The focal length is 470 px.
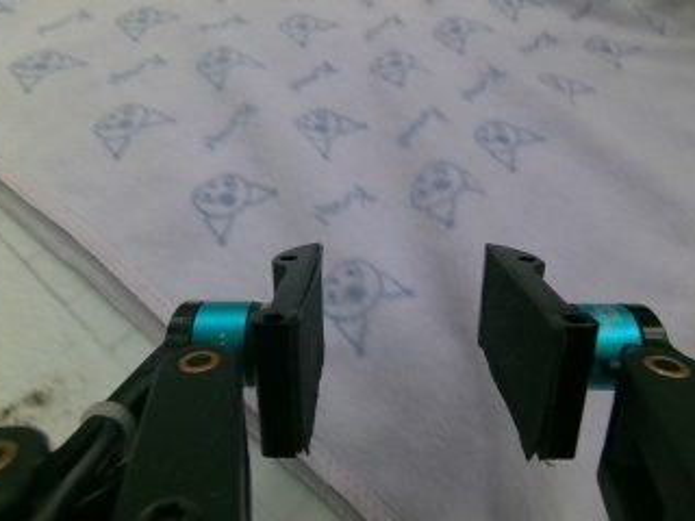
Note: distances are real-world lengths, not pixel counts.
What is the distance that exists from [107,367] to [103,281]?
0.102 ft

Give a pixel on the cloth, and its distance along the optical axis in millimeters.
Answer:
(420, 140), 202 millimeters

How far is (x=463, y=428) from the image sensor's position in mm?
132

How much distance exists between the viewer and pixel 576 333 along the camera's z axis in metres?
0.070

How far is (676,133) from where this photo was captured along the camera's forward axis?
0.707 ft

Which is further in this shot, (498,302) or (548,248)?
(548,248)

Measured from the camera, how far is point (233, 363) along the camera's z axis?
69 millimetres

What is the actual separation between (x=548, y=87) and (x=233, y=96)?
152mm

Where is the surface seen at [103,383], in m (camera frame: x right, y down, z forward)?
(-0.069, 0.035, 0.134)

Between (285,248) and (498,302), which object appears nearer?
(498,302)

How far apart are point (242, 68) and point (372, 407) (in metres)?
0.171

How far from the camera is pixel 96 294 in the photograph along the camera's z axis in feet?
0.494

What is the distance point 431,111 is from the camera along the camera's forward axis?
21.4 cm

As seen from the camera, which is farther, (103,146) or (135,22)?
(135,22)

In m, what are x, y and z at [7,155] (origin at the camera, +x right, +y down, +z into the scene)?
(-0.132, -0.041, 0.185)

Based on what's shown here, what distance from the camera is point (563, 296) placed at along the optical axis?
0.522ft

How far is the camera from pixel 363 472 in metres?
0.124

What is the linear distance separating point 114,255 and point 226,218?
0.039 m
